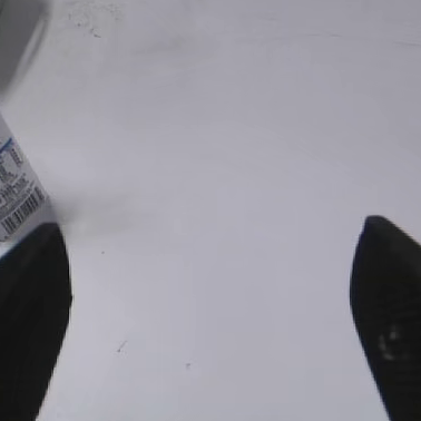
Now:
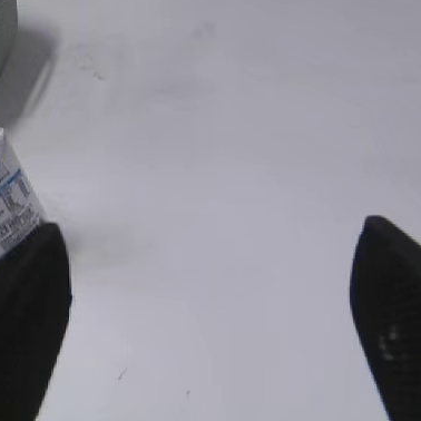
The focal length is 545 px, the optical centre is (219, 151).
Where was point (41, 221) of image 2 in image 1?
[36, 190]
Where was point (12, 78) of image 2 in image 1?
[4, 38]
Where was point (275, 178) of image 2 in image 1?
[278, 145]
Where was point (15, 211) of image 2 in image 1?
[7, 181]
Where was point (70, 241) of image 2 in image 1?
[67, 209]
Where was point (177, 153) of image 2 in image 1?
[176, 117]
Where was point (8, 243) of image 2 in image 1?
[2, 212]
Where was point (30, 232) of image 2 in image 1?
[25, 202]
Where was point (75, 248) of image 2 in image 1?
[71, 218]
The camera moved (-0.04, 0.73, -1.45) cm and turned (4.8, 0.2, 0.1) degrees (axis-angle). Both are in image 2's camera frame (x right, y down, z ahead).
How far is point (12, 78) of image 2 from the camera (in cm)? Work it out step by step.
Same point in image 1: (4, 38)
Lens distortion: small
Without the rotation = (4, 38) rotated by (-4.8, -0.2, -0.1) degrees = (5, 85)
Parallax in x = 5 - 12 = -7 px, too small to triangulate
Depth ≈ 45.3 cm
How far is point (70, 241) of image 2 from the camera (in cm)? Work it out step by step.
Same point in image 1: (67, 209)
Lens distortion: small
Without the rotation = (67, 209) rotated by (-4.8, -0.2, -0.1) degrees = (63, 256)
Parallax in y = 256 - 241 = 15 px
Pixels from centre = 256 - 151 = 105 px
Depth = (focal length · move down - pixels from centre · move ahead) / parallax = (545 · 0.73 - 105 · (-1.45)) / 15 = (397.85 - (-152.25)) / 15 = 550.1 / 15 = 36.7 cm
